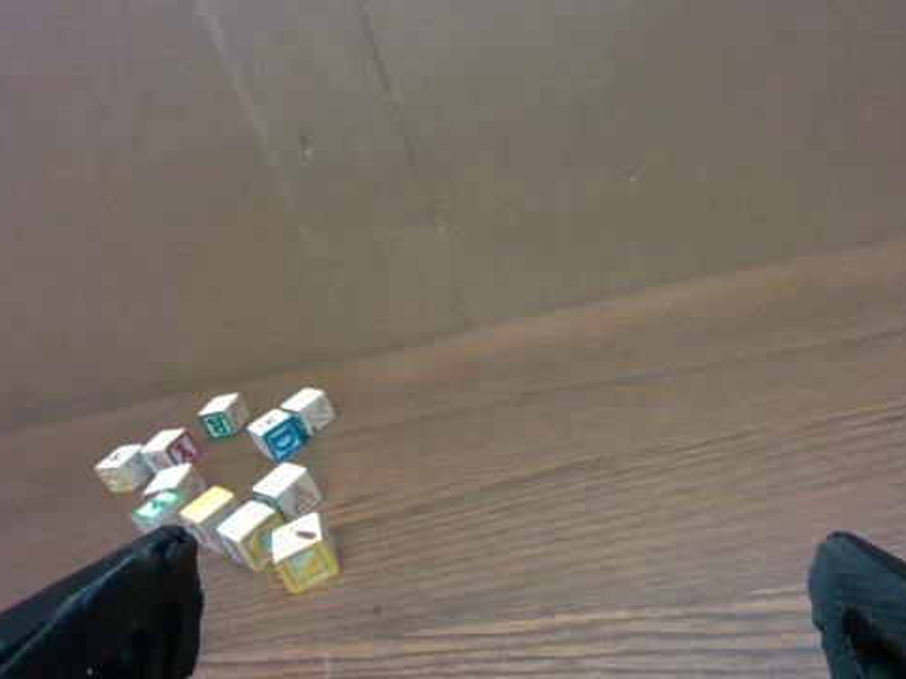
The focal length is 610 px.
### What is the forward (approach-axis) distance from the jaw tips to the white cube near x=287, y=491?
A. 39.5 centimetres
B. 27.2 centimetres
B

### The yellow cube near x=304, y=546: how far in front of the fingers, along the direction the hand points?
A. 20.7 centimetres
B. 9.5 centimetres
A

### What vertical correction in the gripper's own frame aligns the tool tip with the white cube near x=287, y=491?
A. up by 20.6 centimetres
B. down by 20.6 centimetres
B

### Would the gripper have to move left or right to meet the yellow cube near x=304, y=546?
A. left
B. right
A

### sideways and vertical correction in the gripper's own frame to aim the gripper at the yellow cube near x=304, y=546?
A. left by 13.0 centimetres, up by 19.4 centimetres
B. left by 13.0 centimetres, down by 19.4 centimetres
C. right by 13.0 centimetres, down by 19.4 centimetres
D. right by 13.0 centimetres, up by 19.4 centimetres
B

